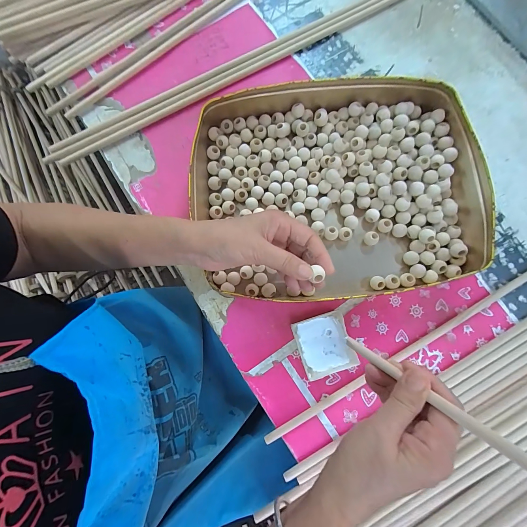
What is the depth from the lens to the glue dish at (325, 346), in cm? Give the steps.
Opposite edges: (313, 317), (333, 373)
Real size parallel to the image plane ≈ 8.2 cm
Size in pixels = √((333 − 313)² + (373 − 317)²) = 59 px
Focal length ≈ 260 px
Depth = focal length × real size / size in pixels = 260 × 8.2 / 59 = 36.1 cm
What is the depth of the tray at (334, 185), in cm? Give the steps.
Opposite edges: (188, 191), (494, 191)
Real size parallel to the image plane ≈ 42.0 cm
Size in pixels = 494 − 188 = 306 px
Depth = focal length × real size / size in pixels = 260 × 42.0 / 306 = 35.7 cm
